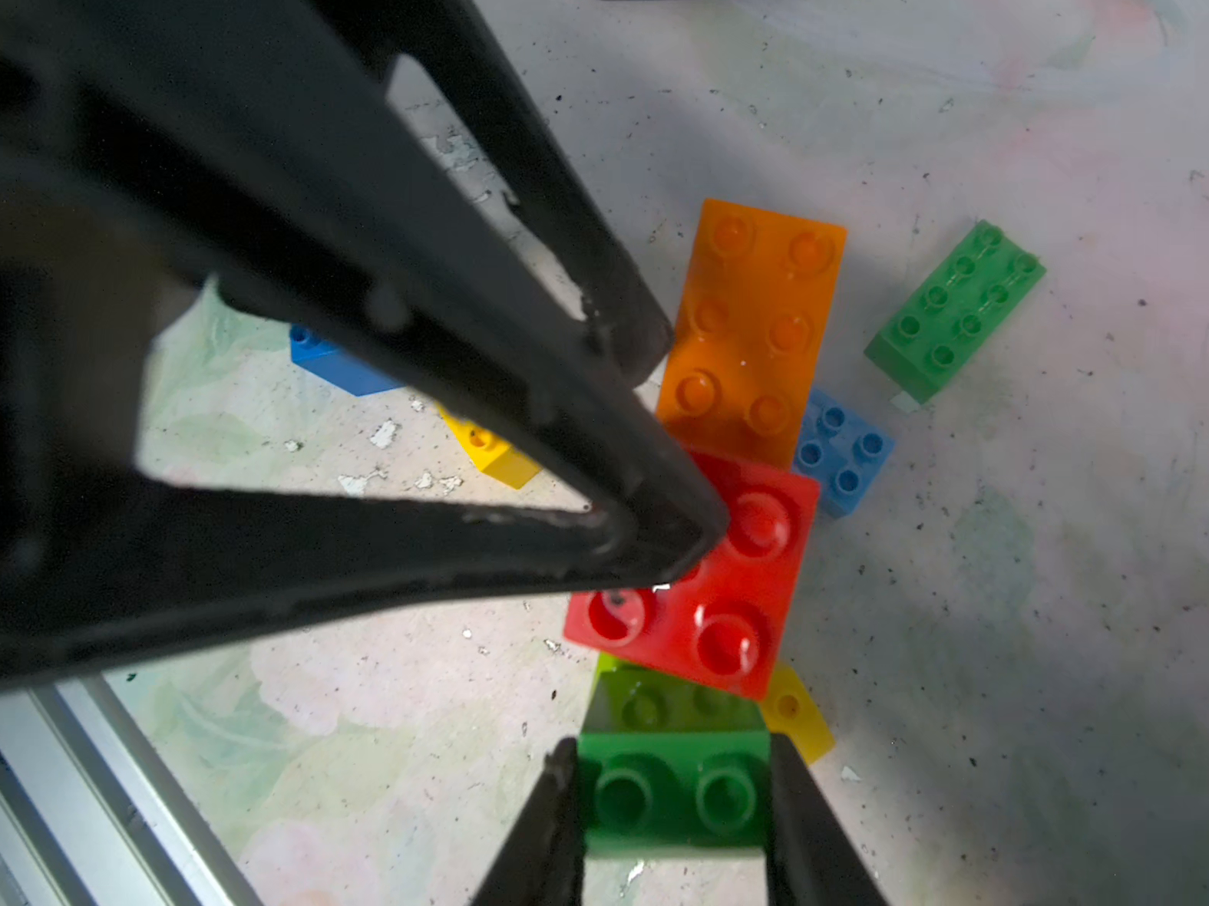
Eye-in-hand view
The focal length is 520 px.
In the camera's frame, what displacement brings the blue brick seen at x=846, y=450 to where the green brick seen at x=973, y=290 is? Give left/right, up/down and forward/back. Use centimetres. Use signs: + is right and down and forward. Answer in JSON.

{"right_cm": 5.4, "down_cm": -6.0, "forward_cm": 0.8}

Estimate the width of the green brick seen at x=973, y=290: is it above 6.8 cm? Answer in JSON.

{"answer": false}

